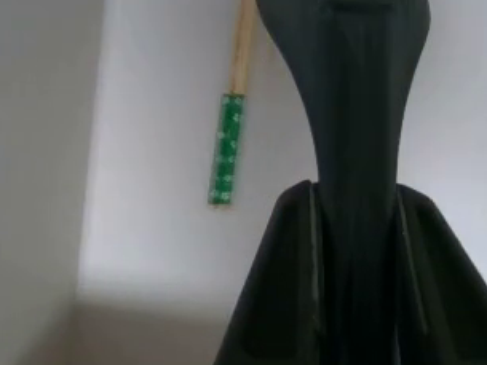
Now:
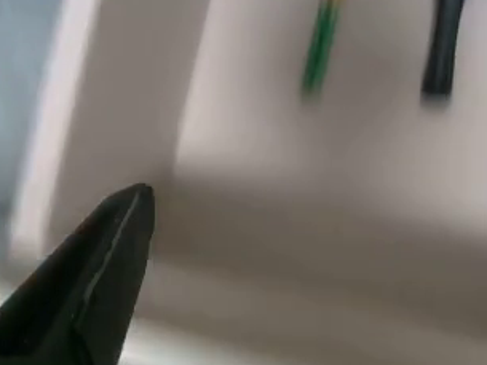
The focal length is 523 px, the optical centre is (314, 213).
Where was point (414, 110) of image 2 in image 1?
hidden
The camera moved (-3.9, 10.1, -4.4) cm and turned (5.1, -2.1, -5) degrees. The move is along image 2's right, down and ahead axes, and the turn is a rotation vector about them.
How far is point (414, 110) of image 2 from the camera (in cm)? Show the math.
In image 1: hidden, so can't triangulate
Depth by eye ≈ 40.1 cm
